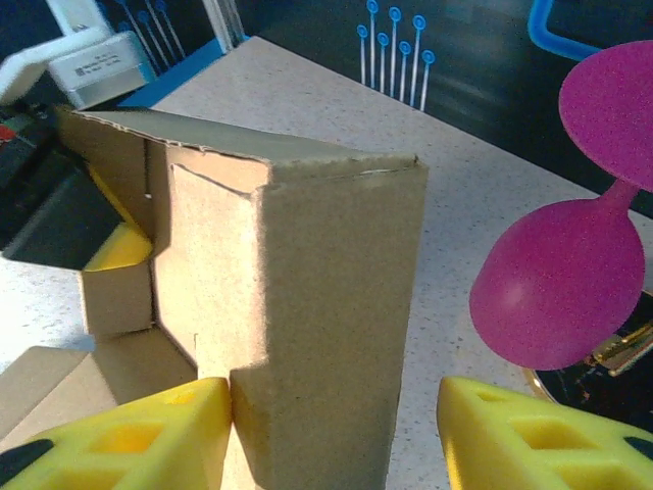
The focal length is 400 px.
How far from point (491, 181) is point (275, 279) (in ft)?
1.61

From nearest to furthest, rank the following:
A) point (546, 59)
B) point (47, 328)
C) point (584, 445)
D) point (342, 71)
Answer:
point (584, 445) < point (546, 59) < point (47, 328) < point (342, 71)

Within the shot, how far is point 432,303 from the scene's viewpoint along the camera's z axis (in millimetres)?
428

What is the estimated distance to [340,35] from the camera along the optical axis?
590mm

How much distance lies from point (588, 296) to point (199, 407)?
7.43 inches

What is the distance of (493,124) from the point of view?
51.0 cm

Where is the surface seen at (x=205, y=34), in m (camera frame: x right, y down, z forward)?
(-0.231, -0.406, 0.747)

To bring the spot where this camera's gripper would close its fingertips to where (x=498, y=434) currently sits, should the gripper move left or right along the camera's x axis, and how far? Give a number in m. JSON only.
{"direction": "right", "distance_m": 0.026}

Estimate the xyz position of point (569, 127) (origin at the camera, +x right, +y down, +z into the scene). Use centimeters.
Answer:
(8.1, -4.1, 13.2)

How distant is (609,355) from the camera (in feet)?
1.18

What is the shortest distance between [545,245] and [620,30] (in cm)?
29.1

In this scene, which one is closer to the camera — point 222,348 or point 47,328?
point 222,348

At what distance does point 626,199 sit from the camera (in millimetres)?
163

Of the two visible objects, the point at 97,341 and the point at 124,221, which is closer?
the point at 124,221

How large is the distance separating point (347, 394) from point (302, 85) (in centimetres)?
63.4

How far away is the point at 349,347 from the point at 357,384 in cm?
1.1

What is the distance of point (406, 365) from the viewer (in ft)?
1.31

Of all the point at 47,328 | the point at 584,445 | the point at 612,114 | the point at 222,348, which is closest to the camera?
the point at 584,445

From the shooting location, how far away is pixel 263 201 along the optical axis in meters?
0.06

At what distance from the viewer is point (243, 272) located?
72 millimetres

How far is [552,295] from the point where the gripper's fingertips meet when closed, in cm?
15.1

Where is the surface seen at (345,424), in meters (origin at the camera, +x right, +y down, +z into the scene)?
(0.004, 0.039, 0.088)

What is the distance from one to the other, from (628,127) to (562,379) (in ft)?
0.97

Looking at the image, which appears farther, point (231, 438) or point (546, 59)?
point (546, 59)

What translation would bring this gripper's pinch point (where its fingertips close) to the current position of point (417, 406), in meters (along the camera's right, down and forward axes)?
(0.084, 0.115, 0.285)

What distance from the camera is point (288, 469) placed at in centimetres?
8.3

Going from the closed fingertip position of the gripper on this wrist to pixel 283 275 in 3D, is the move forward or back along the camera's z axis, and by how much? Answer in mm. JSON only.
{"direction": "back", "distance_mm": 25}
